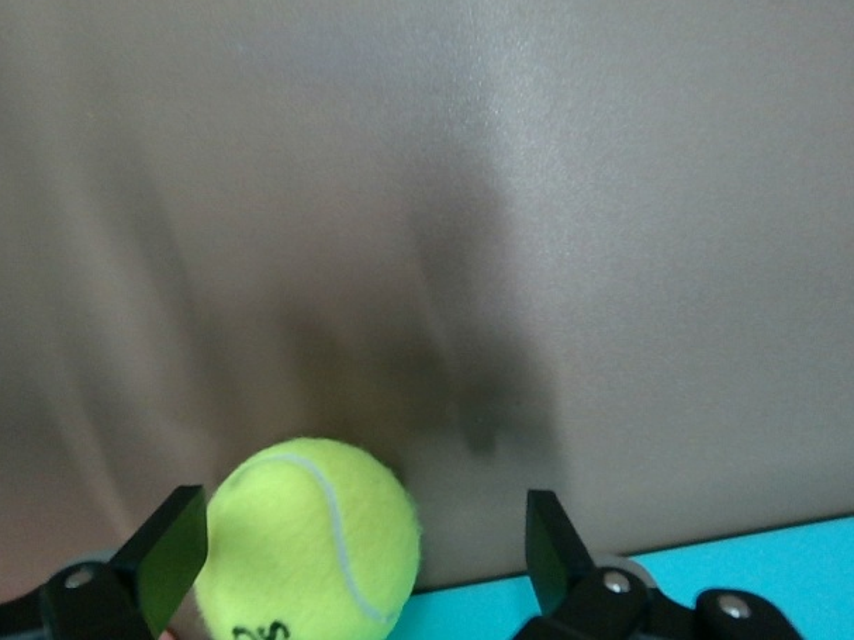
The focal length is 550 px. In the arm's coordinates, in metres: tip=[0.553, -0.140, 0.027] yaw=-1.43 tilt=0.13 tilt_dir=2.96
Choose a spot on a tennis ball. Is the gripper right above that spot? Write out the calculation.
Tennis ball: at (311, 523)
Where the gripper would land: (371, 502)
Gap right in the image ≈ -0.016 m
Gap up in the image ≈ 0.003 m
Image right, in the arm's axes = (cos(yaw), sin(yaw)) = (cos(-1.43), sin(-1.43)) = (0.140, -0.990)
Image up, in the arm's axes = (-sin(yaw), cos(yaw)) = (0.990, 0.140)
Move = gap right × image right + gap up × image up = -0.016 × (0.140, -0.990) + 0.003 × (0.990, 0.140) = (0.001, 0.016) m
Target = tip + move = (0.553, -0.140) + (0.001, 0.016) = (0.554, -0.124) m
Distance to move = √(0.001² + 0.016²) = 0.016 m
Lined up (within 0.02 m)? 0.016 < 0.02, so yes
